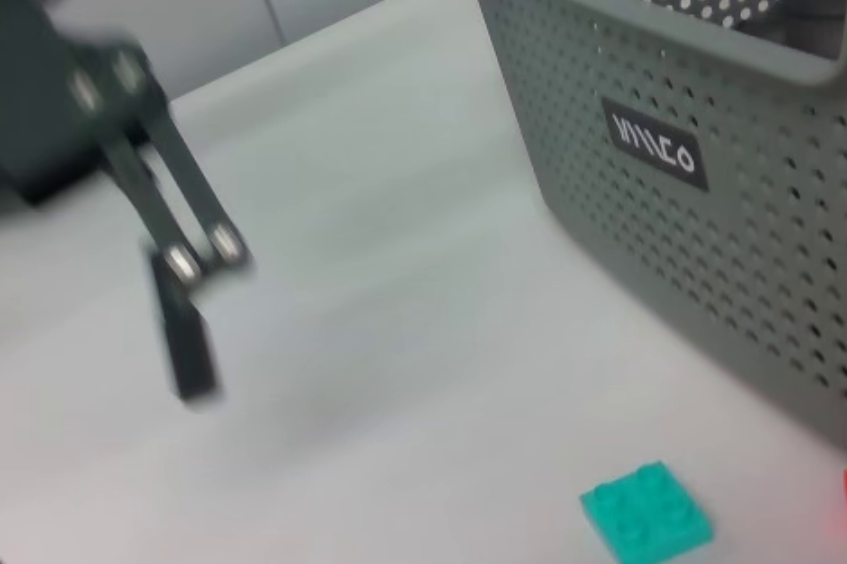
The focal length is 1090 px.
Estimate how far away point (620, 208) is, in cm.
43.1
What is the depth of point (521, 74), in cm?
47.0
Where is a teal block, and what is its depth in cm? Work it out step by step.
Position in the image: (644, 518)
Edges: (602, 539), (691, 495)
Size in pixels = √((691 - 602)² + (539 - 495)²) = 99 px
True size ≈ 3.3 cm
Depth = focal length · true size / size in pixels = 1090 · 3.3 / 99 = 36.3 cm
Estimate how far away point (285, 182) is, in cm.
67.3
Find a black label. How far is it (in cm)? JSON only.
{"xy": [655, 141], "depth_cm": 37.0}
